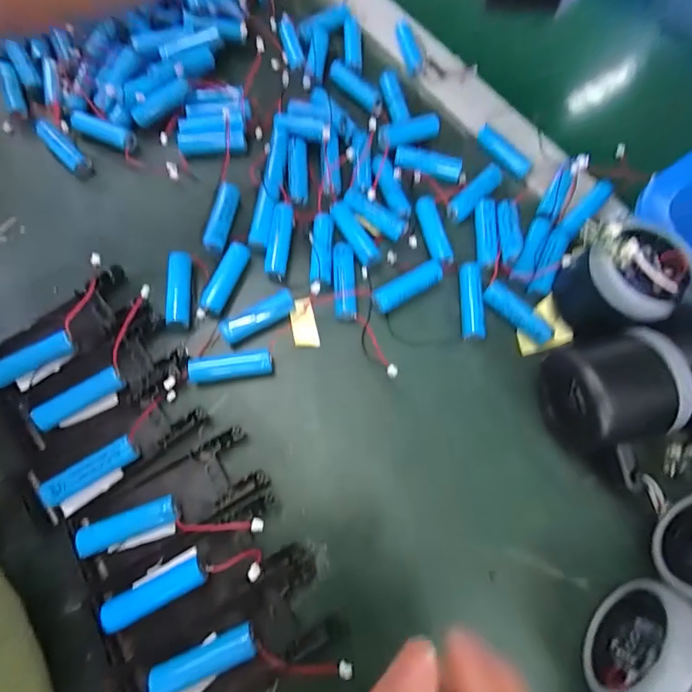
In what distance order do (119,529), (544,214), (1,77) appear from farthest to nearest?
(1,77)
(544,214)
(119,529)

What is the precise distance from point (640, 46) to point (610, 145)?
6.76 inches

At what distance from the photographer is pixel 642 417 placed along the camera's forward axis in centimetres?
22.7

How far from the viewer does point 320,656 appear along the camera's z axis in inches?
8.25

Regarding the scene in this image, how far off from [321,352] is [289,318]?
0.098 ft

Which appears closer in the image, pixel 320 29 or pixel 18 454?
pixel 18 454

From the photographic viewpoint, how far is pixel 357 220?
0.303 m

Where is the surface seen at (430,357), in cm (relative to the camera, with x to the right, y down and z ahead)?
(5.4, 0.8, 27.9)

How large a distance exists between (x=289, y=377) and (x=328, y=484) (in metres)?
0.072

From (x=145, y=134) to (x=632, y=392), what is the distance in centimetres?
37.4

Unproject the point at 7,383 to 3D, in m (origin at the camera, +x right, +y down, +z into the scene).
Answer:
(-0.201, 0.022, 0.258)

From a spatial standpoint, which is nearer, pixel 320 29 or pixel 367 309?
pixel 367 309

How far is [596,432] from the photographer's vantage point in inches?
9.02

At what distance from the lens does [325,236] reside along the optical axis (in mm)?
296

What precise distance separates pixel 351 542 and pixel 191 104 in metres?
0.333

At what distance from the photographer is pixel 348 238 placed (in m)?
0.299

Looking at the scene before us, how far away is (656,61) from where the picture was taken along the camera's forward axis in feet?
2.011

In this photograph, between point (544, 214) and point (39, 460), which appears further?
point (544, 214)

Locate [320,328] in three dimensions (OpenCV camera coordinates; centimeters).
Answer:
(-1.6, -1.1, 28.2)

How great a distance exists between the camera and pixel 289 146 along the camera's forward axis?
0.322 m

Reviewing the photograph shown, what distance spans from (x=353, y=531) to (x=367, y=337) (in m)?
0.120

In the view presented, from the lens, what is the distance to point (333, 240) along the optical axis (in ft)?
0.971

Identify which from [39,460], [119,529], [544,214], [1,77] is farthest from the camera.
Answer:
[1,77]
